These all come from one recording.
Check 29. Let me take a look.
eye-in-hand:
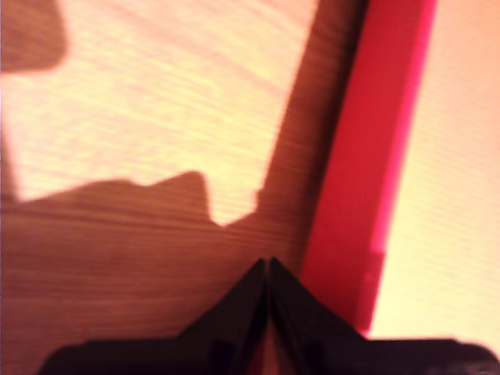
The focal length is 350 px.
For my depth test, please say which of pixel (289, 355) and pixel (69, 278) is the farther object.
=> pixel (69, 278)
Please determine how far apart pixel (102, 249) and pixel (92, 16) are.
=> approximately 7.3cm
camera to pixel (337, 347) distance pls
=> approximately 5.5cm
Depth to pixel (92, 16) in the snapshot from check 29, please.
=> approximately 11.0cm
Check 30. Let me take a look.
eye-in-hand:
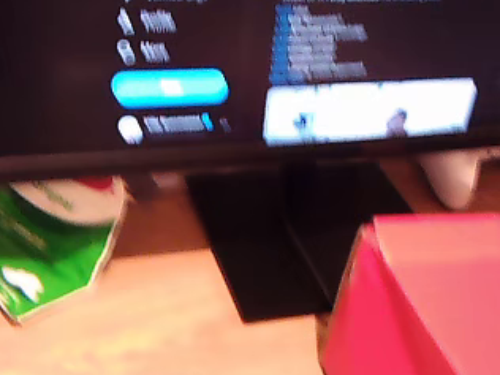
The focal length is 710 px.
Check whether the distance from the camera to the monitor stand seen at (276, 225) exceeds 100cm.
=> no
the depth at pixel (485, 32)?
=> approximately 46.5cm
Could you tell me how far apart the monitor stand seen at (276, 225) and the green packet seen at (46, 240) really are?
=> approximately 18.7cm
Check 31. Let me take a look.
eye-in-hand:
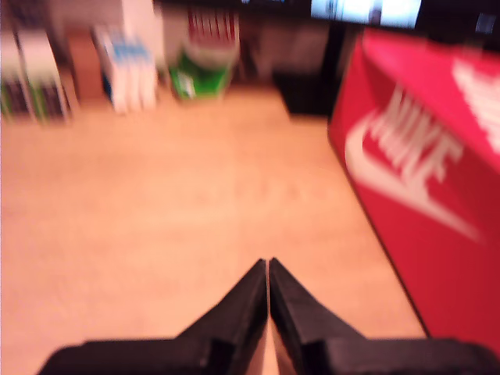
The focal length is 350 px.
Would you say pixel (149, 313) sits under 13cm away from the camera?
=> no
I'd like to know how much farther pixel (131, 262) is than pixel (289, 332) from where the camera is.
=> approximately 19.1cm
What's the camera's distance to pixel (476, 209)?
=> approximately 22.3cm
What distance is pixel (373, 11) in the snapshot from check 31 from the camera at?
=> approximately 43.5cm
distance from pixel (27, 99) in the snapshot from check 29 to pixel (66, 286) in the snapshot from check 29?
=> approximately 5.6cm
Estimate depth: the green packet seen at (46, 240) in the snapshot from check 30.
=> approximately 53.3cm
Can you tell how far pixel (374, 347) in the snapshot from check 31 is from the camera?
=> approximately 5.5cm
